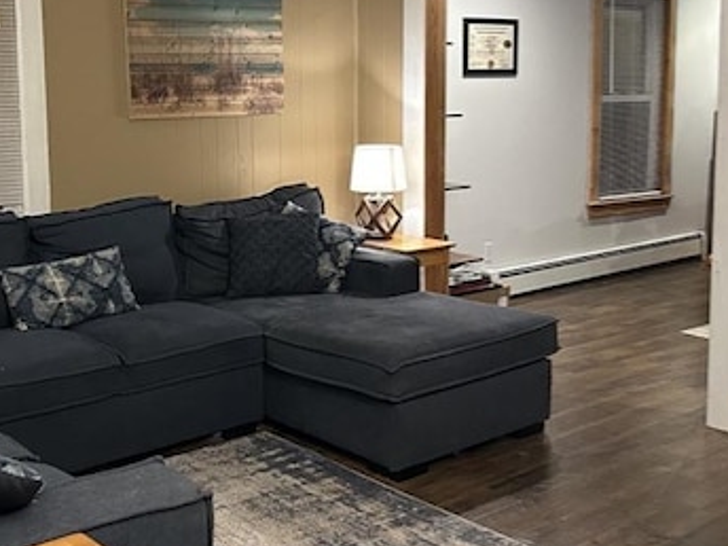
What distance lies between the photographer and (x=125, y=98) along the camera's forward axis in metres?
4.63

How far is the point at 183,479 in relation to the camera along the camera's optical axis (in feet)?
7.11

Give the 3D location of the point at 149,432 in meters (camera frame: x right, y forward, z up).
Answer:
(-0.82, 3.87, -0.61)

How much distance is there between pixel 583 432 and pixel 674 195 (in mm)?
4128

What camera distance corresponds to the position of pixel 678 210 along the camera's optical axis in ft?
26.5

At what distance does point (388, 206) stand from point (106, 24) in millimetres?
1735

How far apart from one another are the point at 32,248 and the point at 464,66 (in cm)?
323

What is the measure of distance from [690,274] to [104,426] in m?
5.20

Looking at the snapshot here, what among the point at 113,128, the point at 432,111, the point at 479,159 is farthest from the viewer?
the point at 479,159

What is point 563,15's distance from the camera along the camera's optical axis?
693 centimetres

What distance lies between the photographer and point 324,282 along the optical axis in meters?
4.69

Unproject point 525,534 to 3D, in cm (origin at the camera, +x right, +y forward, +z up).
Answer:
(51, 340, -83)

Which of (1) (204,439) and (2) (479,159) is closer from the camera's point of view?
(1) (204,439)

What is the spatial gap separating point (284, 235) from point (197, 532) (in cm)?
261

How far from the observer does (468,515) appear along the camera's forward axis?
11.6ft

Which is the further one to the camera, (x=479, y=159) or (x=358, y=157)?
(x=479, y=159)

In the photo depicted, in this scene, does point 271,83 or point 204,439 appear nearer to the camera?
point 204,439

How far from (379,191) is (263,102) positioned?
0.74 m

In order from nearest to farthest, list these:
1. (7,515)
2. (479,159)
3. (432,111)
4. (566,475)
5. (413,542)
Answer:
1. (7,515)
2. (413,542)
3. (566,475)
4. (432,111)
5. (479,159)

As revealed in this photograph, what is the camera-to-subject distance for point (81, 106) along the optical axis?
14.7 ft

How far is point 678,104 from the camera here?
26.0ft

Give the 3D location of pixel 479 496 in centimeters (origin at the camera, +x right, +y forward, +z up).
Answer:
(39, 369, -77)

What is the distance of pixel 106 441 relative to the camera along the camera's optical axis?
12.3 ft
